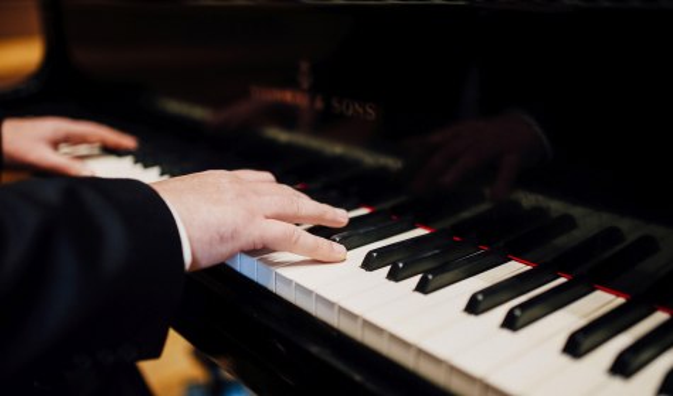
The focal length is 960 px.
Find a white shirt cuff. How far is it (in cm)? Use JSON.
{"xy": [182, 236], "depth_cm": 69.2}
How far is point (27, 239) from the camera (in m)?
0.643
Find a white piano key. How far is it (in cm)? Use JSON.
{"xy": [449, 324], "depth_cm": 63.4}
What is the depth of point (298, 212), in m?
0.736
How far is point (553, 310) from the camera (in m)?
0.656
